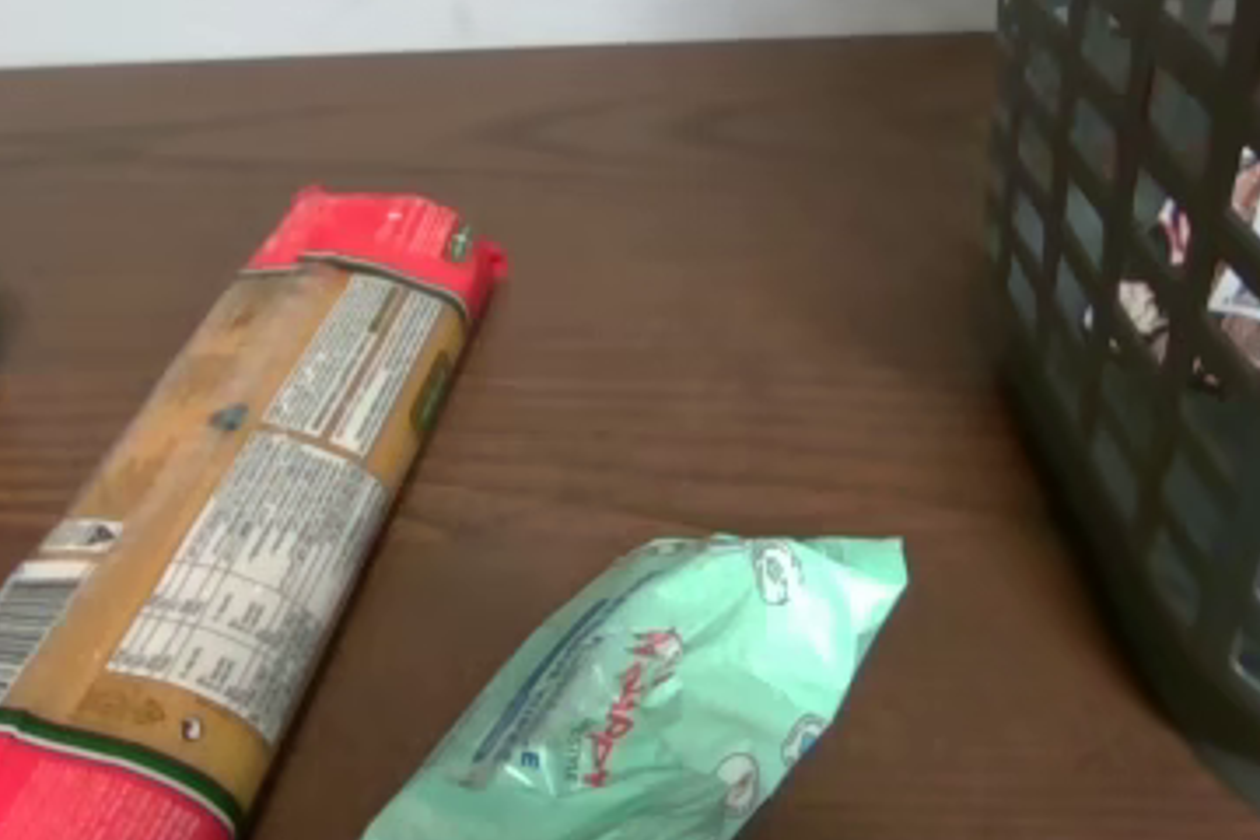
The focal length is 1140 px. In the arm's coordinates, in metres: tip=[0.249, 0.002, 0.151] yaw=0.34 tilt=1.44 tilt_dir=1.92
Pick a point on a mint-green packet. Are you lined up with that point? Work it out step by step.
Mint-green packet: at (649, 715)
Spot straight below the gripper: below the image
Error right in the image ≈ 0.019 m
Error up in the image ≈ 0.078 m
Image right, in the arm's axes = (cos(yaw), sin(yaw)) = (cos(0.34), sin(0.34)) = (0.943, 0.333)
Image up, in the arm's axes = (-sin(yaw), cos(yaw)) = (-0.333, 0.943)
Move = error right × image right + error up × image up = 0.019 × (0.943, 0.333) + 0.078 × (-0.333, 0.943) = (-0.008, 0.080) m
Target = tip + move = (0.249, 0.002) + (-0.008, 0.080) = (0.241, 0.082) m
Length of the move = √((-0.008)² + 0.080²) = 0.080 m
Lined up (within 0.02 m)? 0.080 ≥ 0.02, so no
